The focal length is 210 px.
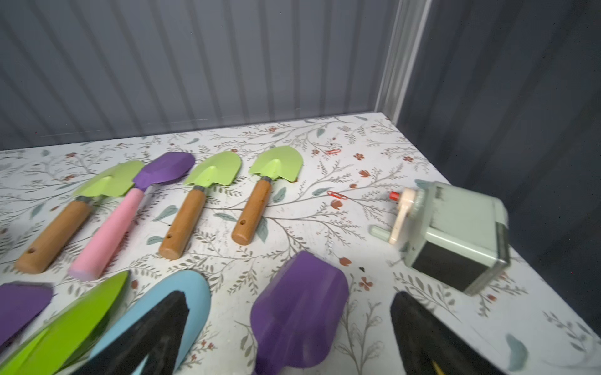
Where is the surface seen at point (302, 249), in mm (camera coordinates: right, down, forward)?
(13, 67, 230)

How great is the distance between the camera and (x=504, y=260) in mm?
155

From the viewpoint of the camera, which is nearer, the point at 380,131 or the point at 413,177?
the point at 413,177

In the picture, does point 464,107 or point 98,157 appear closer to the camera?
point 464,107

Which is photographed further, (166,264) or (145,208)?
(145,208)

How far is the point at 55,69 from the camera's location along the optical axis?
1.204ft

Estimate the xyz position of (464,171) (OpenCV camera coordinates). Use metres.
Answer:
(0.259, -0.018, 0.313)

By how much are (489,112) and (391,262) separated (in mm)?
229

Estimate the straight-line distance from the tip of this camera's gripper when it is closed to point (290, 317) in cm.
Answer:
7.9

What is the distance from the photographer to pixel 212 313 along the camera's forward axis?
18.9cm

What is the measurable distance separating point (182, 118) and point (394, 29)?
1.434 feet

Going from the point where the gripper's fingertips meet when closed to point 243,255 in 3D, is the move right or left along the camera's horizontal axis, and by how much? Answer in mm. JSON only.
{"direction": "left", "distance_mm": 51}

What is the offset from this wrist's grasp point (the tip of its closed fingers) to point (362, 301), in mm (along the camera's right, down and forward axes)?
(65, 49, 96)

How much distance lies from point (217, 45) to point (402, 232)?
397 millimetres

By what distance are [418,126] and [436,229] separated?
11.40 inches

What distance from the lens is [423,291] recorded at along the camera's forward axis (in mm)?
195

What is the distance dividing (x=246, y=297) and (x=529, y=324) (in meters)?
0.24

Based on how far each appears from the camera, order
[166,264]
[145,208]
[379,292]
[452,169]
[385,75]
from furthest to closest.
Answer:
[385,75], [452,169], [145,208], [166,264], [379,292]

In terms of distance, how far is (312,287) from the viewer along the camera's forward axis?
7.20 inches

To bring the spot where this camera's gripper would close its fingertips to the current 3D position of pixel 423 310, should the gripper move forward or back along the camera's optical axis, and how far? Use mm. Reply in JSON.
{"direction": "back", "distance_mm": 17}

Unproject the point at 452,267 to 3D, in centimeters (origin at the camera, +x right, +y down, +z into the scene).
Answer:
(13.5, 6.5, 17.5)

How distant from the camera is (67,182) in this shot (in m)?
0.33

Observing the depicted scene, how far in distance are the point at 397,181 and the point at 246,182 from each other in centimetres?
21.8

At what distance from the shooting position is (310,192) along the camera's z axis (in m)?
0.29

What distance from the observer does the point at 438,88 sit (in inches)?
13.70

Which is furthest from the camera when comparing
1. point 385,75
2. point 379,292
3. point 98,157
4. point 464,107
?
point 385,75

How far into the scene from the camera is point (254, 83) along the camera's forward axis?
1.353ft
